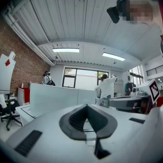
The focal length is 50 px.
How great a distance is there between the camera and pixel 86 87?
338.8 centimetres

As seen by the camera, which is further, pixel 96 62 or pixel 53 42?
pixel 96 62

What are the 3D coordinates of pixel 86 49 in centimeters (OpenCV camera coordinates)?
(22.9, -152.9, 205.4)

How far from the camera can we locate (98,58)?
260.9 centimetres

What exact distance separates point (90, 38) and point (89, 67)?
81.62 inches

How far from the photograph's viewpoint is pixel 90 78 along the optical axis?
11.405 ft

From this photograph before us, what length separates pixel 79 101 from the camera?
0.799 ft

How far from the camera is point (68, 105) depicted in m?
0.25

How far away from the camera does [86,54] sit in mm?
2440

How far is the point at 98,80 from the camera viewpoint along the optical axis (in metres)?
3.46

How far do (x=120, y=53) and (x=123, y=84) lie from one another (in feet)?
7.08

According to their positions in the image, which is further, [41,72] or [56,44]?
[41,72]

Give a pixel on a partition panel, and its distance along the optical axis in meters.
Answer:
(54,98), 0.255 meters

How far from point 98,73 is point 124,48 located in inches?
92.43

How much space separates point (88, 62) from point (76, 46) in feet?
4.79

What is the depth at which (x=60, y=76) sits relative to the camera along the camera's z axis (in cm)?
326.9

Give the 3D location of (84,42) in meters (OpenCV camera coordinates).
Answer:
(0.094, -1.416, 1.455)
